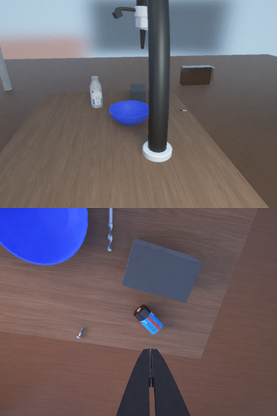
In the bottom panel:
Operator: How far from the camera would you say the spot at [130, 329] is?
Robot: ~448 mm
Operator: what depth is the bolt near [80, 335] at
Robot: ~450 mm
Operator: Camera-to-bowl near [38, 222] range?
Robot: ~346 mm
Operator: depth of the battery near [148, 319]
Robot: ~397 mm
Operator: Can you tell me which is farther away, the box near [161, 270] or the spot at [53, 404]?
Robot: the spot at [53, 404]
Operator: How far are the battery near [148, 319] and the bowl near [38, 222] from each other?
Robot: ~271 mm
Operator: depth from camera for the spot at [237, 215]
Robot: ~333 mm
